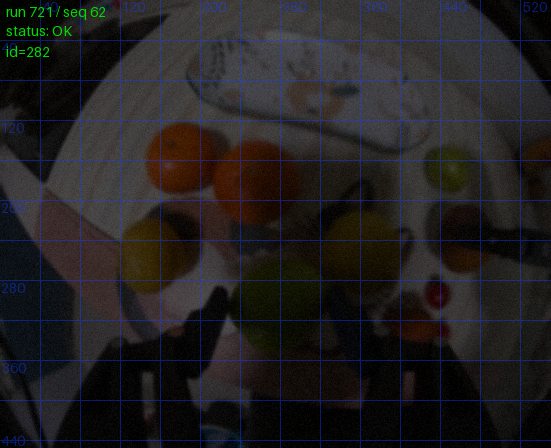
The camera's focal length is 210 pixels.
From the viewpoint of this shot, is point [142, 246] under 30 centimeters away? yes
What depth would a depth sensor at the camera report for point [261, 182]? 14.4 centimeters from the camera.
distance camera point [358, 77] About 19.4 centimeters from the camera.
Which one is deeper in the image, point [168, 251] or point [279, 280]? The more distant is point [168, 251].
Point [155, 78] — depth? I'd estimate 19.7 centimeters.
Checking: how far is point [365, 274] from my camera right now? Its depth is about 13.0 centimeters.
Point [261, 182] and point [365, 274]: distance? 9.5 centimeters or so.
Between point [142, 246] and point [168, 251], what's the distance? About 2.2 centimeters.
